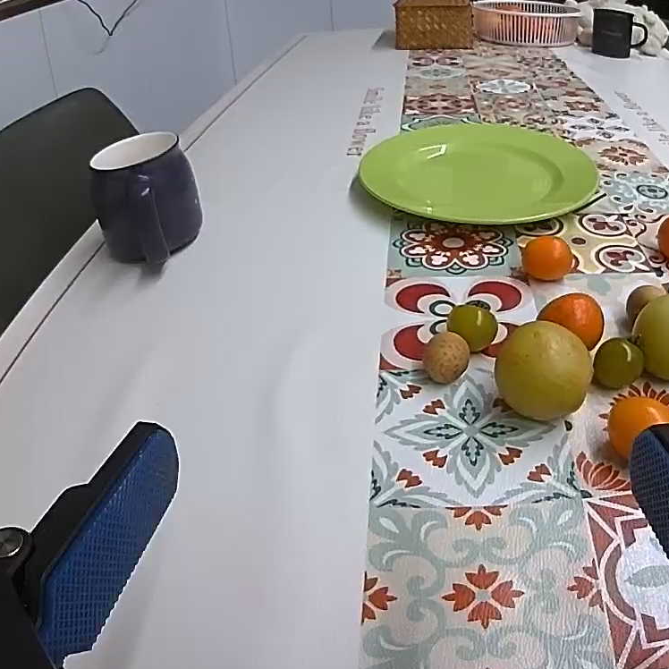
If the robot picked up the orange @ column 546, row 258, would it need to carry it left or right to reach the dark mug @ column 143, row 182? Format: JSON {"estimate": "left"}
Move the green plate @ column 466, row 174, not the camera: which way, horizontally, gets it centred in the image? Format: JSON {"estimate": "left"}
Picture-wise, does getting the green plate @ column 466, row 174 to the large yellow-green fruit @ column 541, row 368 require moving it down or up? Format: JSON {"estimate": "down"}
